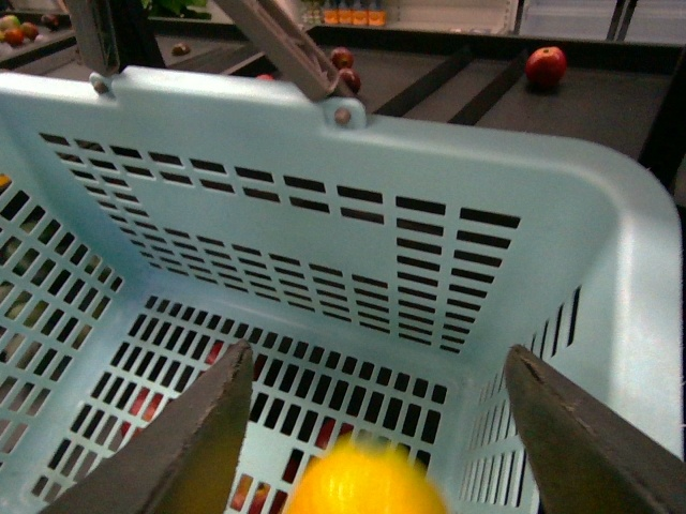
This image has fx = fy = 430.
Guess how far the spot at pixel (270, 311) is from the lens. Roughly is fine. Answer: Maybe 354 mm.
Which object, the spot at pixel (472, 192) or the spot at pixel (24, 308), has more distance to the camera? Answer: The spot at pixel (24, 308) is farther.
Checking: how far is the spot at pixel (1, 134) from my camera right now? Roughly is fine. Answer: It's 268 mm away.
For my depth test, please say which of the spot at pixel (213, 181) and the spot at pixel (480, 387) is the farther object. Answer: Looks like the spot at pixel (480, 387).
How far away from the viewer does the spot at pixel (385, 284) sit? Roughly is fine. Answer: 273 mm from the camera.
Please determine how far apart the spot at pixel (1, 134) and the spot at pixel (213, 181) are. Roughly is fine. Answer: The distance is about 148 mm.
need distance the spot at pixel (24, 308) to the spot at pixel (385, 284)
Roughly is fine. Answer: Around 263 mm.
